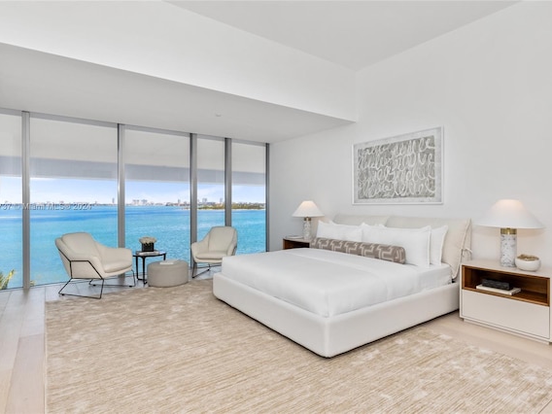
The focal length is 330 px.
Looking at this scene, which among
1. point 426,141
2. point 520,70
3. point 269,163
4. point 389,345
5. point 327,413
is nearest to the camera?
point 327,413

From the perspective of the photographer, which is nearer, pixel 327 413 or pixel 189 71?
pixel 327 413

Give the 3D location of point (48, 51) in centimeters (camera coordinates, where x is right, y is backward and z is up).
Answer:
(-192, -283, 130)

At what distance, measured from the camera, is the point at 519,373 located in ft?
7.50

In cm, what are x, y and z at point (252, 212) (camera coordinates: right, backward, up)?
(-50, -701, -11)

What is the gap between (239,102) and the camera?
13.7 ft

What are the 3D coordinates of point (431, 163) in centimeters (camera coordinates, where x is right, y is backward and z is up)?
(193, -416, 54)

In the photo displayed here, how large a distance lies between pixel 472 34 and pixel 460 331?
3179mm

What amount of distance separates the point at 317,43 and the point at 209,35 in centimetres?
139

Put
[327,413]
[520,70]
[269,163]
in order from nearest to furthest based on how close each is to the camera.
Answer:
[327,413]
[520,70]
[269,163]

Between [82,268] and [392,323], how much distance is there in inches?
148

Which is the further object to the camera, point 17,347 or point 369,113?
point 369,113

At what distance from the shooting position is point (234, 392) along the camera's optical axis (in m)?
2.09

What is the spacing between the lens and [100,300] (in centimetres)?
409

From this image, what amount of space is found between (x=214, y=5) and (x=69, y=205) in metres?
3.74

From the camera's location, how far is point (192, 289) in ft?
15.1

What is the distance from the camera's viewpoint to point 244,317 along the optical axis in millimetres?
3438

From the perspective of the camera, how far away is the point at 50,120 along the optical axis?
5.00 m

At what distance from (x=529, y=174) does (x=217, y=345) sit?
3.37m

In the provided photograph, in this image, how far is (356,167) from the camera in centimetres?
513

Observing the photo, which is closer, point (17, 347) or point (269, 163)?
point (17, 347)

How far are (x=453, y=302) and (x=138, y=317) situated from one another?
327 centimetres

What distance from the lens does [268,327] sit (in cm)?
305
